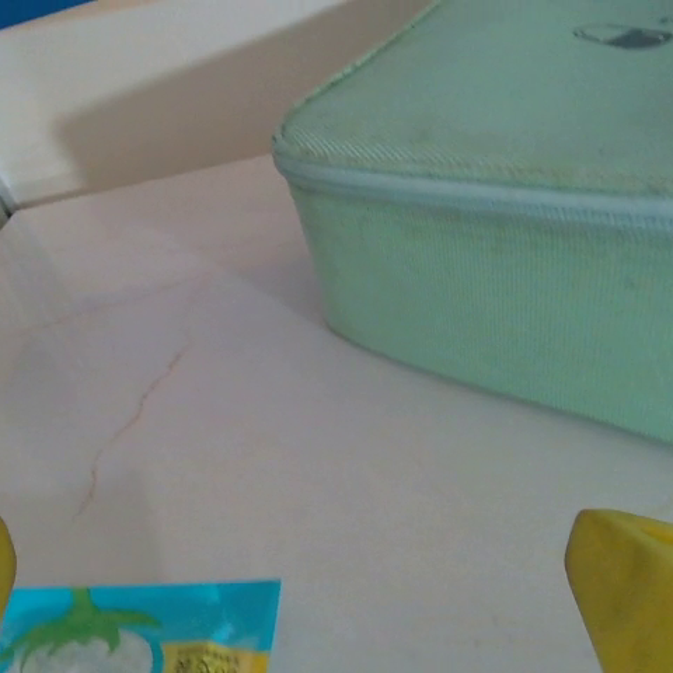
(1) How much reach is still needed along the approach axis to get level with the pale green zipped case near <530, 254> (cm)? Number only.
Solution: 8.2
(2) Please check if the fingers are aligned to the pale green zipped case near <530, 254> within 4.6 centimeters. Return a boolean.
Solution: False
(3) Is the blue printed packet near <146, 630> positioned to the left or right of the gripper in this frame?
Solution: left
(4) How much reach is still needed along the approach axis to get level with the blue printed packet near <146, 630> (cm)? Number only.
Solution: 3.4
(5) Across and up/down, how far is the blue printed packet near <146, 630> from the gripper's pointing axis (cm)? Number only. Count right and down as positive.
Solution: -3.9, 7.1
